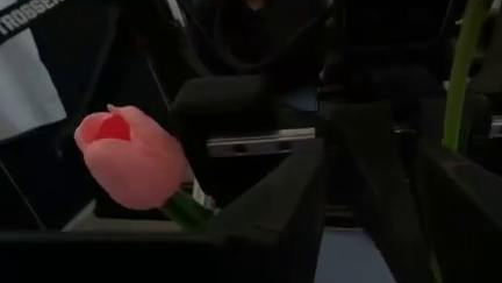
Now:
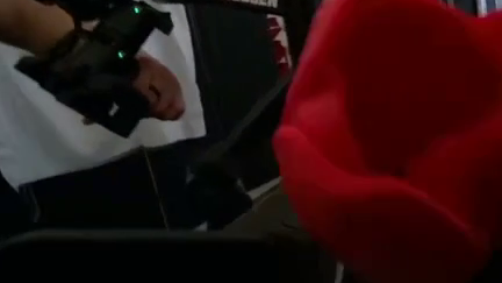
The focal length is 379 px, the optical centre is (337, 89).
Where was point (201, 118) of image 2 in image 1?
[57, 99]
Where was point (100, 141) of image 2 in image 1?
out of view
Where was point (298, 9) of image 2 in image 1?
out of view
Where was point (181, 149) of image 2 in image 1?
[39, 137]
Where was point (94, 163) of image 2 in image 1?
out of view
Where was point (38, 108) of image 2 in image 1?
out of view
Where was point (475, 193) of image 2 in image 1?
on the gripper
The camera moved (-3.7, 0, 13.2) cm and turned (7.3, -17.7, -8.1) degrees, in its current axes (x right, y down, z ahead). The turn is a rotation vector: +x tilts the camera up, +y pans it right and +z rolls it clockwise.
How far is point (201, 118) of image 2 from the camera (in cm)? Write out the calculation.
In image 1: (57, 99)
Lens distortion: small
Without the rotation = (57, 99) rotated by (-7.3, 17.7, 8.1) degrees = (205, 116)
Parallax in x = 205 - 201 = 4 px, too small to triangulate
Estimated depth ~ 225.4 cm
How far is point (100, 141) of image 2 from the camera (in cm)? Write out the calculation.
In image 1: out of view, so can't triangulate
Estimated depth ~ 184.1 cm
